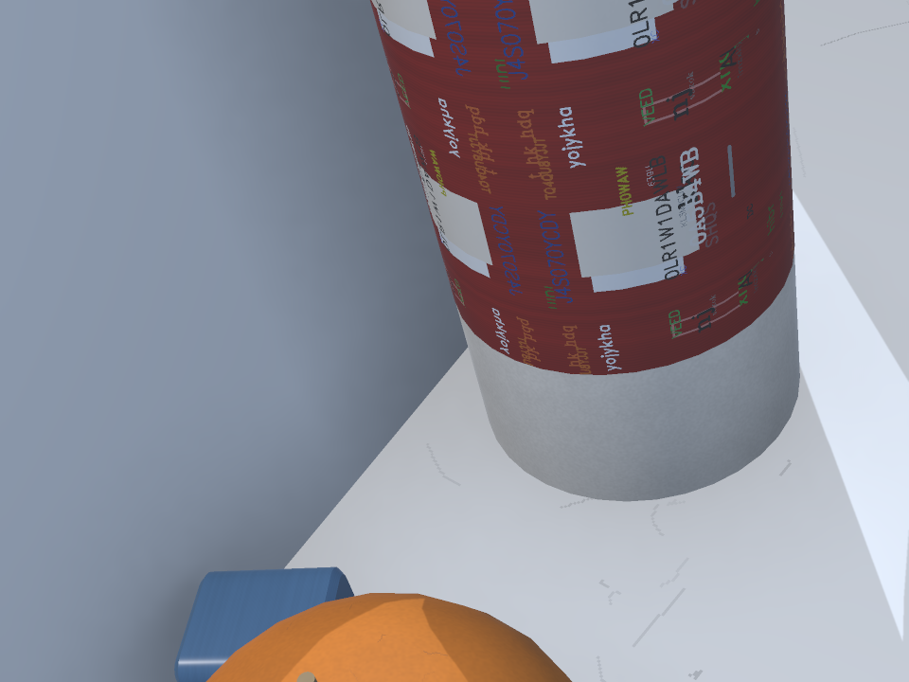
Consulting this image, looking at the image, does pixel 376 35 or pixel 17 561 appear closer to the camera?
pixel 17 561

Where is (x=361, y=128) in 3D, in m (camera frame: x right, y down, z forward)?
(-0.020, -0.046, 0.273)

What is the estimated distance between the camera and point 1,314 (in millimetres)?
208

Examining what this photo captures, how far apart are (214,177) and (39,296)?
4.3 centimetres

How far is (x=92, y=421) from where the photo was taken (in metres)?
0.230

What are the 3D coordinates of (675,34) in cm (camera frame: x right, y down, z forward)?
(3.6, -5.0, 20.7)

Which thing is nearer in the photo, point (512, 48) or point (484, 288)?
point (512, 48)

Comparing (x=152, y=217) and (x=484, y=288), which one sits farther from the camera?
(x=484, y=288)

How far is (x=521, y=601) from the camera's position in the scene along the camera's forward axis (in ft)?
0.880

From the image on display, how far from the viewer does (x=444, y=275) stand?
0.314 m

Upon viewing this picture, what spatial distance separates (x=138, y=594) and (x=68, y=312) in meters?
0.064

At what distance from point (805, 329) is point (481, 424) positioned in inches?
3.26

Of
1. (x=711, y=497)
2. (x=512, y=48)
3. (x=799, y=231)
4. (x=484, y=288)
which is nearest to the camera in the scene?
(x=512, y=48)

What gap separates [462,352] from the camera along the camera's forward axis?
1.082ft

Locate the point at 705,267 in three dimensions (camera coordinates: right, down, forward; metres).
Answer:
(0.048, -0.014, 0.241)

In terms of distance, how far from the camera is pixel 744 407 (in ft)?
0.888

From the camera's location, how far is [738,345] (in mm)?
258

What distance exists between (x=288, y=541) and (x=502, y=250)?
9.1 cm

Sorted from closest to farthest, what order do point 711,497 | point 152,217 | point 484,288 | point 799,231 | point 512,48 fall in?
1. point 512,48
2. point 152,217
3. point 484,288
4. point 711,497
5. point 799,231

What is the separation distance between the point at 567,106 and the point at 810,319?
0.125 meters

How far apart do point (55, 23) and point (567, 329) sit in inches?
4.31

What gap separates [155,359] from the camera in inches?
9.43

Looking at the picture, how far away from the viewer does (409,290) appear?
0.303 meters
